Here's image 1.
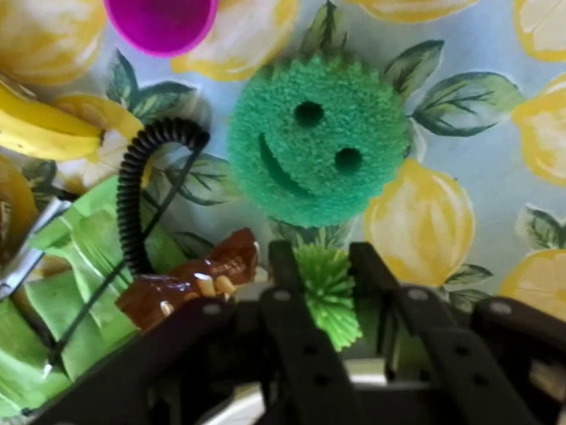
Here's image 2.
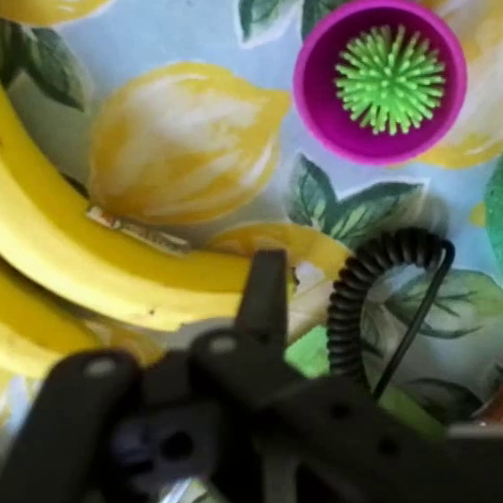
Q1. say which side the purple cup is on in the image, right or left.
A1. right

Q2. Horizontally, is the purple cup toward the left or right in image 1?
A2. left

